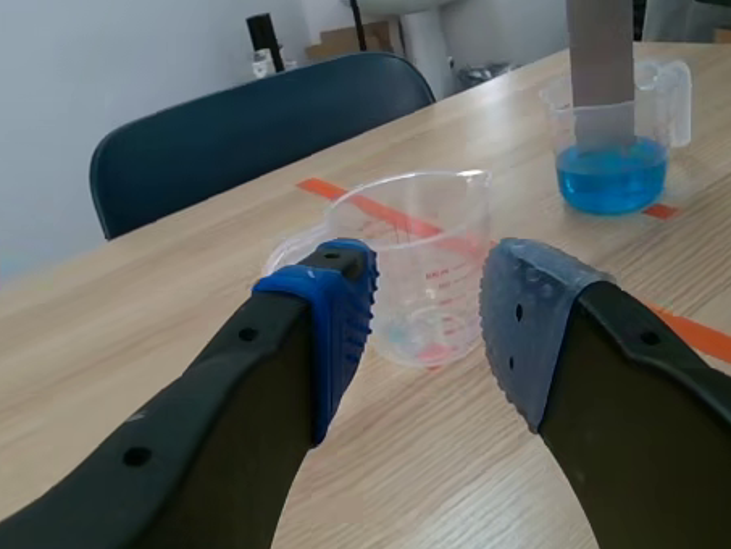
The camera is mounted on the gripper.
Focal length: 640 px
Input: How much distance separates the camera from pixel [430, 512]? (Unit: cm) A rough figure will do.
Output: 27 centimetres
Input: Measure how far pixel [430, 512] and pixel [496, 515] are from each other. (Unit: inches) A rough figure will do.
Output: 1 inch
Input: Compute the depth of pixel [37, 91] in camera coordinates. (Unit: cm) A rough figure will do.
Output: 187 centimetres
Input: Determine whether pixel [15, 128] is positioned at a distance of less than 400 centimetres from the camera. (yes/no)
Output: yes
